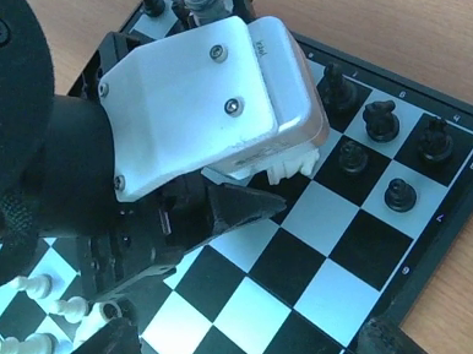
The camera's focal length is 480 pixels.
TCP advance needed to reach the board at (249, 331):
12 cm.
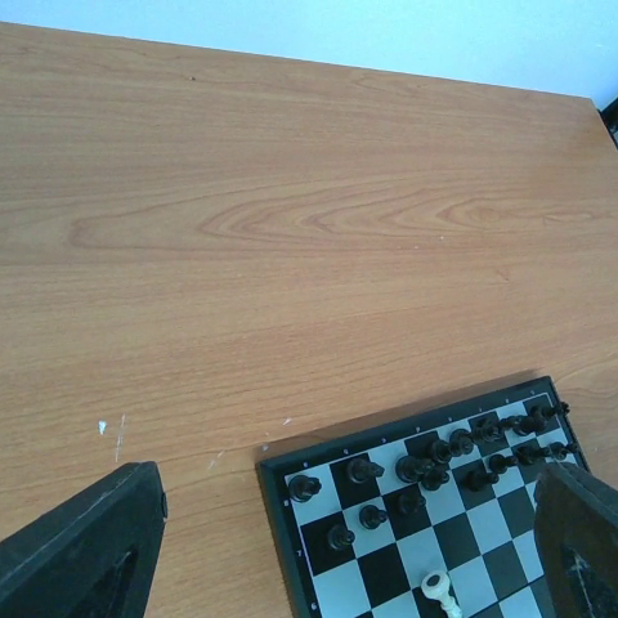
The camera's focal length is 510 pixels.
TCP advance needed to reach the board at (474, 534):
20 cm.
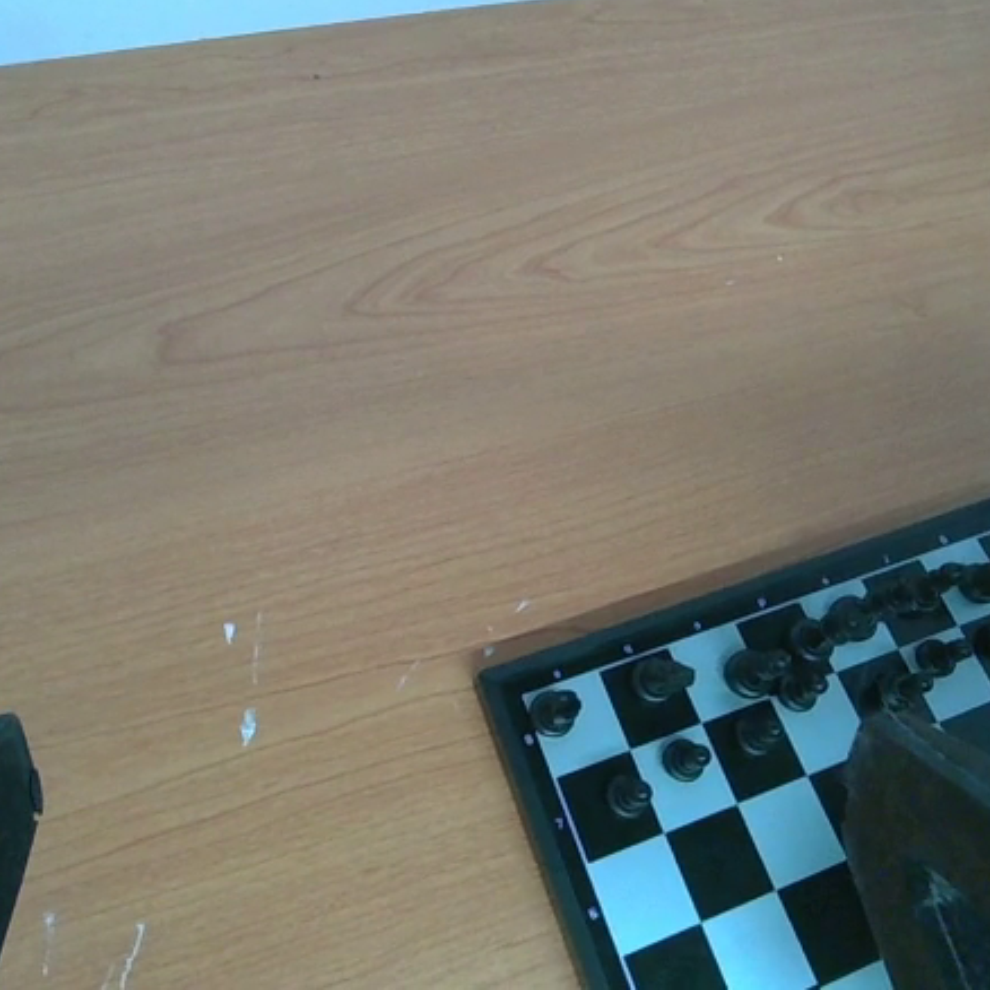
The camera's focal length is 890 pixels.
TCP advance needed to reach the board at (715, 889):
15 cm.
